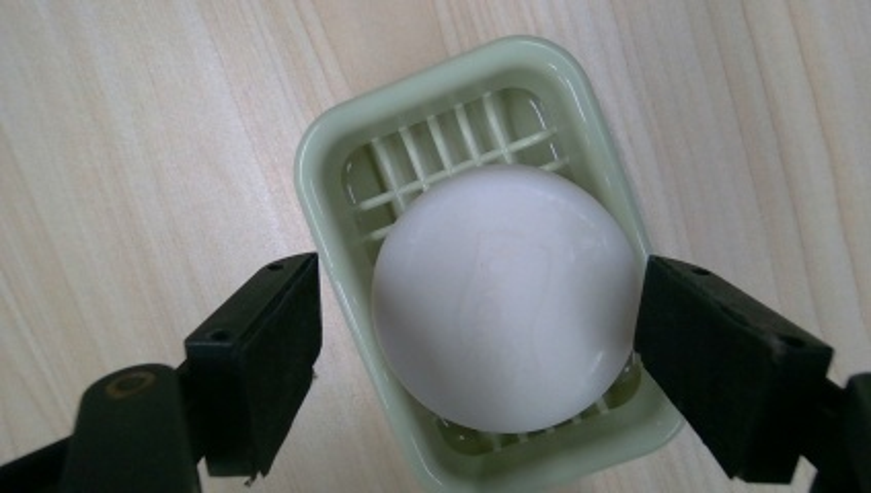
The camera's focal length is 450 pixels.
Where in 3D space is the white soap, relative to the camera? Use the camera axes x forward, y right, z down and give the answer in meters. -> [0.101, 0.015, 0.014]
